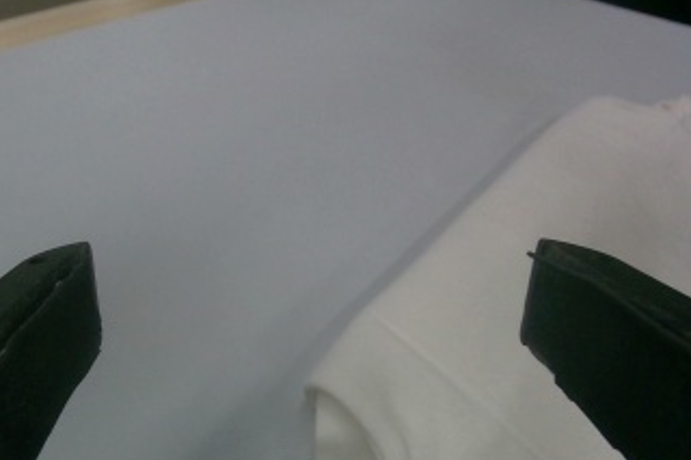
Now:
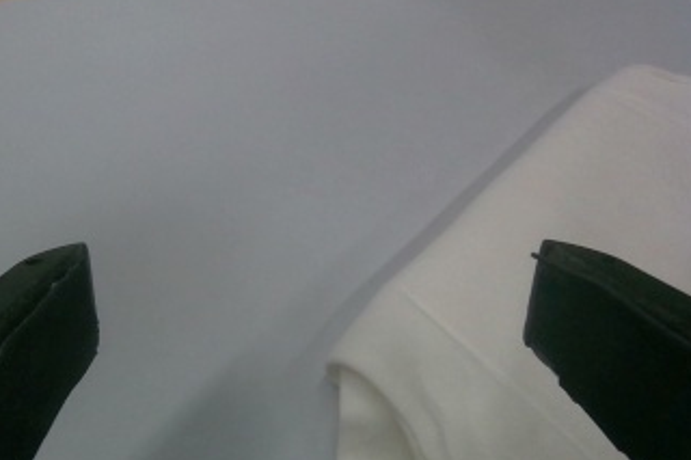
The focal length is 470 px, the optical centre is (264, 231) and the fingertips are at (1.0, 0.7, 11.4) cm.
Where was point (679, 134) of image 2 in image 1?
[640, 162]
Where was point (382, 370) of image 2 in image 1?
[355, 393]
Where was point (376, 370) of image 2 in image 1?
[349, 393]
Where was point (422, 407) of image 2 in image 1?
[392, 426]
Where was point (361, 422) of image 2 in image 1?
[335, 442]
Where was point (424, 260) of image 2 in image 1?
[399, 286]
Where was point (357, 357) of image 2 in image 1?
[332, 381]
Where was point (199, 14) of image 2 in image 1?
[194, 52]
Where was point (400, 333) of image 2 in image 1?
[374, 357]
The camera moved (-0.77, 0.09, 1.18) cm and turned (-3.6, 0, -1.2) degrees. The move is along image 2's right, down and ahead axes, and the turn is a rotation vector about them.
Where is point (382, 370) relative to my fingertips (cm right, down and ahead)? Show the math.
Same point in image 1: (355, 393)
Lens distortion: small
Without the rotation = (355, 393) rotated by (3.6, 0, 1.2) degrees = (350, 362)
Parallax in x = 350 - 382 = -32 px
Pixels from centre = 350 - 264 = 86 px
Depth = (focal length · move right - pixels from centre · move ahead) / parallax = (470 · (-0.77) - 86 · 1.18) / (-32) = (-361.9 - 101.48) / (-32) = -463.38 / (-32) = 14.5 cm
Right of the camera = (x - centre x) · depth / focal length = (382 - 264) · 14.5 / 470 = 3.6 cm
Down from the camera = (y - centre y) · depth / focal length = (370 - 231) · 14.5 / 470 = 4.3 cm
From the fingertips = (right, down, depth) - fingertips = (3.6, 4.3, 14.5) - (1.0, 0.7, 11.4) = (2.6, 3.6, 3.1) cm
Between the fingers? no
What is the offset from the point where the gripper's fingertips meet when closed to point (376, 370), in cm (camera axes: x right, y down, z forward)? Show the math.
Same point in image 1: (349, 393)
Lens distortion: small
Without the rotation = (349, 393) rotated by (3.6, 0, 1.2) degrees = (344, 362)
Parallax in x = 344 - 376 = -32 px
Pixels from centre = 344 - 264 = 80 px
Depth = (focal length · move right - pixels from centre · move ahead) / parallax = (470 · (-0.77) - 80 · 1.18) / (-32) = (-361.9 - 94.4) / (-32) = -456.3 / (-32) = 14.3 cm
Right of the camera = (x - centre x) · depth / focal length = (376 - 264) · 14.3 / 470 = 3.4 cm
Down from the camera = (y - centre y) · depth / focal length = (370 - 231) · 14.3 / 470 = 4.2 cm
From the fingertips = (right, down, depth) - fingertips = (3.4, 4.2, 14.3) - (1.0, 0.7, 11.4) = (2.4, 3.5, 2.9) cm
Between the fingers? no
